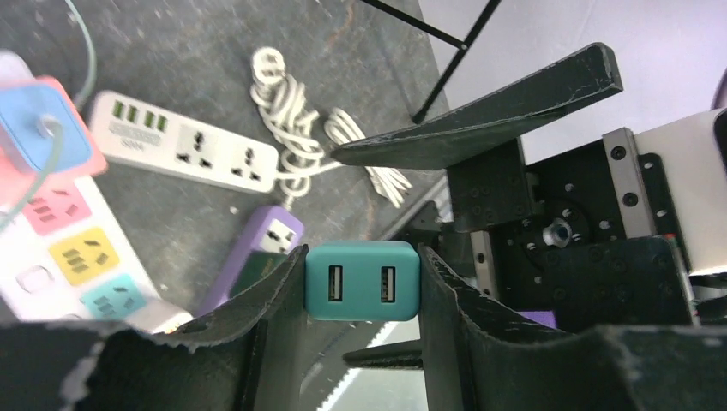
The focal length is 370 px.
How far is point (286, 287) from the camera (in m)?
0.099
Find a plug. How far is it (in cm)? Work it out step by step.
Location: (362, 273)
Endpoints: (362, 241), (362, 320)
Span in pixels = 320 - 241 = 79 px
Physical span: about 2.7 cm
Distance = focal length * physical span / span in pixels = 370 * 2.7 / 79 = 12.6 cm
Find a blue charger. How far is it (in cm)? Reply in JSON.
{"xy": [31, 100], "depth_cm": 17.5}
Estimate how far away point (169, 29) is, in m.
0.342
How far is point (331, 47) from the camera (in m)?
0.487
